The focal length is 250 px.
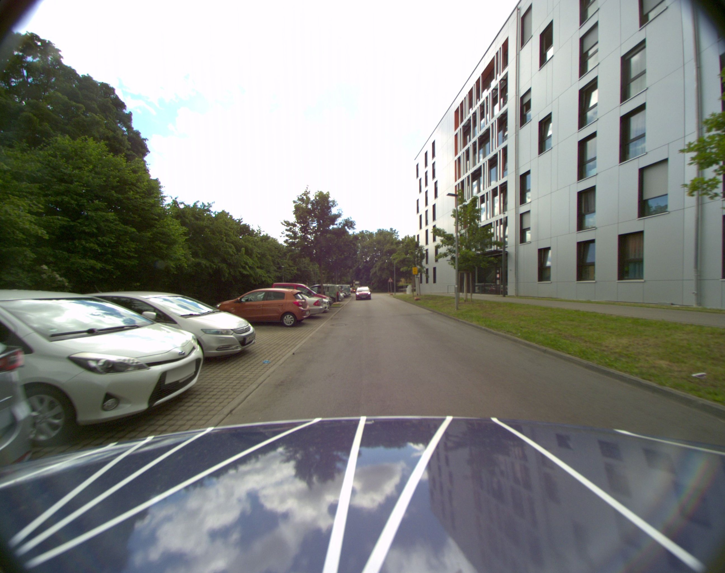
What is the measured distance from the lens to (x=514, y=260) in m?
19.3

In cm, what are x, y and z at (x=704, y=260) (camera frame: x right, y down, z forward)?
(1249, -104, 933)

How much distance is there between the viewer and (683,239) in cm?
998

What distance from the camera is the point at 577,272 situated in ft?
47.2

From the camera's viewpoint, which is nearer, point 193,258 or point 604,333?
point 604,333

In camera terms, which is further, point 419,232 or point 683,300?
point 419,232

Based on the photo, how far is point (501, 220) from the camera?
21.0 metres

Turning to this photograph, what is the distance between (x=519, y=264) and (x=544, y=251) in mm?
1955

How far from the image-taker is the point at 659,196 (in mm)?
10914

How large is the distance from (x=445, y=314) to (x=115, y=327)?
1216cm

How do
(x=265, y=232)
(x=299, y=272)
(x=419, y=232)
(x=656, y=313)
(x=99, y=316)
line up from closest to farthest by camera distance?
(x=99, y=316), (x=656, y=313), (x=265, y=232), (x=299, y=272), (x=419, y=232)

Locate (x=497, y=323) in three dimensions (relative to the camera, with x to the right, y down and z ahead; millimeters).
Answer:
(4924, 1267, 9413)

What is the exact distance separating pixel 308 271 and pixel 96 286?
26812 millimetres

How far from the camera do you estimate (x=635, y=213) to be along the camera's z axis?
11573mm

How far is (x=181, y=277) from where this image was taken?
15.8 metres

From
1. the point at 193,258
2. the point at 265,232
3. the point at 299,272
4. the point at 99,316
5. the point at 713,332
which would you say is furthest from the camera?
the point at 299,272

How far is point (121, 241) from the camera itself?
10796mm

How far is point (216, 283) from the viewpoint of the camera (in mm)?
20477

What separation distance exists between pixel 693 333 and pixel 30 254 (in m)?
18.9

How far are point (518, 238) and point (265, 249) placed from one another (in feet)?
84.7

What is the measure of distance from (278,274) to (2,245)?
21.8 metres

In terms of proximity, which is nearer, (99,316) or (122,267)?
(99,316)

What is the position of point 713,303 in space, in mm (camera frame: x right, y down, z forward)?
(12505, 506, 9105)
